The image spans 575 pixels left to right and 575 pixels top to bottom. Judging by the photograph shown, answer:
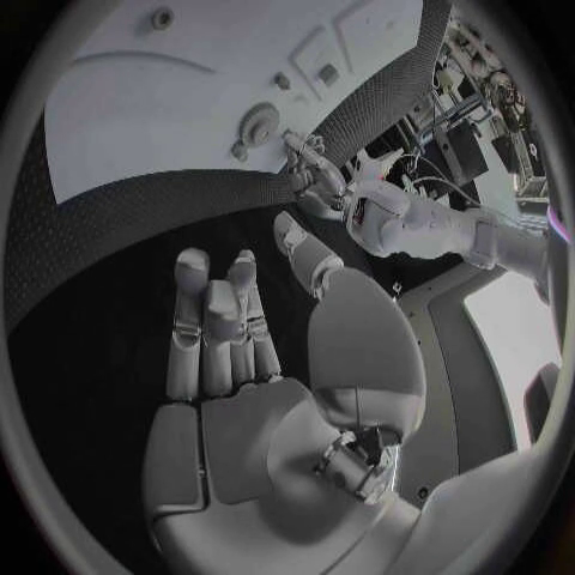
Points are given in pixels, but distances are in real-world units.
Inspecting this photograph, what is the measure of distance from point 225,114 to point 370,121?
0.449 meters

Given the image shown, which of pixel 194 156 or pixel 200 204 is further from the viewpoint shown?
pixel 200 204

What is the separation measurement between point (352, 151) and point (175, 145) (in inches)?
23.90

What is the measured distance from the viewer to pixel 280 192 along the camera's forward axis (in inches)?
18.74

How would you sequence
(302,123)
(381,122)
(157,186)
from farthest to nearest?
(381,122)
(302,123)
(157,186)

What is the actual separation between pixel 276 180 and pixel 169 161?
0.293m

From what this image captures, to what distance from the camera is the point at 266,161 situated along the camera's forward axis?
0.918 feet

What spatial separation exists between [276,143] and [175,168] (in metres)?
0.176

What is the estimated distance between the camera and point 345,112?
0.257 meters

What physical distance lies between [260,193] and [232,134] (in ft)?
0.745

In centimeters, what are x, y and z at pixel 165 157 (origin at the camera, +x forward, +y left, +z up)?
(13.1, 13.3, 11.8)

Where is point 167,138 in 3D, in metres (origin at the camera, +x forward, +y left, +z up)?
(0.113, 0.120, 0.123)

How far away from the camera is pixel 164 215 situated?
0.683 ft

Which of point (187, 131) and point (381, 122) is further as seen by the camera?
point (381, 122)

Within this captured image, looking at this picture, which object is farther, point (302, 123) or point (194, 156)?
point (302, 123)

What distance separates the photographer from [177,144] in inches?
5.10

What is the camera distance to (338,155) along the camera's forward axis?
46.9 cm

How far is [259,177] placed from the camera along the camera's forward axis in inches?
12.78

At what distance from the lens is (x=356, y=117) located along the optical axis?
0.296m

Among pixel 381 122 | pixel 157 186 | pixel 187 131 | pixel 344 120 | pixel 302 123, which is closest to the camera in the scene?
pixel 187 131

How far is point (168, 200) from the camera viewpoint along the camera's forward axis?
191 millimetres

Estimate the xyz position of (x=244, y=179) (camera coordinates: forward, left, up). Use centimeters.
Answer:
(29.4, 7.7, 17.5)

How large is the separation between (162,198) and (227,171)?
0.367ft
